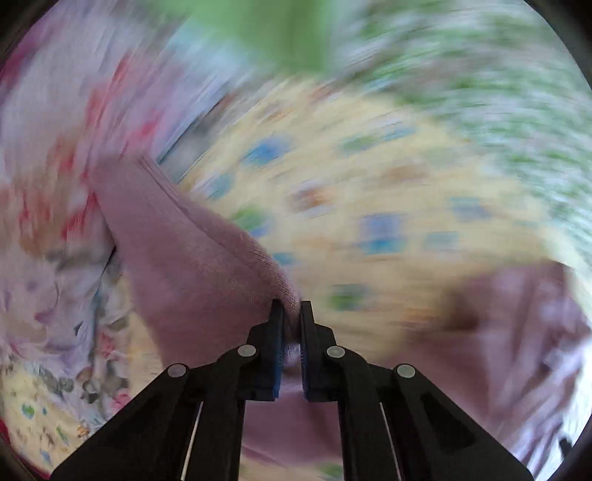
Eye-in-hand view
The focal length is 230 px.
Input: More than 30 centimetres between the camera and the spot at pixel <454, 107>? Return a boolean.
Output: False
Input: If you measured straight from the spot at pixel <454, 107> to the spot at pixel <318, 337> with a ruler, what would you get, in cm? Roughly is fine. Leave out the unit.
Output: 26
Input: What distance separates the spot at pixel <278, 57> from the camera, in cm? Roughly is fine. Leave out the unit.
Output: 19
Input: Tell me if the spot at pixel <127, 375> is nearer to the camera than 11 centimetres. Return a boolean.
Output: False
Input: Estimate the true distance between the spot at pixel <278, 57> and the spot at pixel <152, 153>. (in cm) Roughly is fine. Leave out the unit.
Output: 17
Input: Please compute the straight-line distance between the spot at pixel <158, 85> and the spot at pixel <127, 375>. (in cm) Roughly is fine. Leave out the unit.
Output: 29
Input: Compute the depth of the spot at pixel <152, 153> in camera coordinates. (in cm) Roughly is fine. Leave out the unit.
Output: 17
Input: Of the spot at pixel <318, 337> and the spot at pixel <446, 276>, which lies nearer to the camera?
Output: spot at pixel <318, 337>
